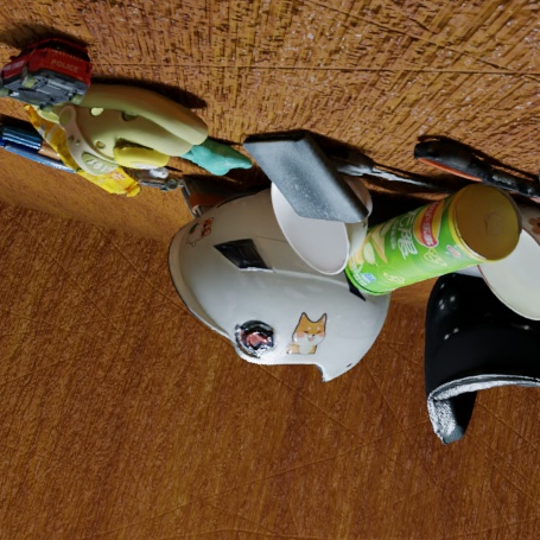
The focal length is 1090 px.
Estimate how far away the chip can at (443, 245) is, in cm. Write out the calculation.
Edge pixels: (345, 268), (519, 216)
True span across the line of sight: about 17.5 cm
Span in the image = sqrt((519 - 345)^2 + (268 - 216)^2) = 182 px
Depth = focal length * true span / span in the image = 1090 * 17.5 / 182 = 104.8 cm
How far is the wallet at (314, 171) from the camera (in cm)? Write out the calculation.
Edge pixels: (245, 139), (368, 214)
True span across the line of sight: about 13.3 cm
Span in the image = sqrt((368 - 245)^2 + (214 - 139)^2) = 144 px
Depth = focal length * true span / span in the image = 1090 * 13.3 / 144 = 100.7 cm
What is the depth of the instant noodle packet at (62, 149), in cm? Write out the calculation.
Edge pixels: (25, 110), (135, 195)
True span across the line of sight: about 14.5 cm
Span in the image = sqrt((135 - 25)^2 + (195 - 110)^2) = 139 px
Depth = focal length * true span / span in the image = 1090 * 14.5 / 139 = 113.7 cm
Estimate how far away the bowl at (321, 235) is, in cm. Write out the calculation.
Edge pixels: (271, 204), (371, 204)
True span across the line of sight: about 10.1 cm
Span in the image = 371 - 271 = 100 px
Depth = focal length * true span / span in the image = 1090 * 10.1 / 100 = 110.1 cm
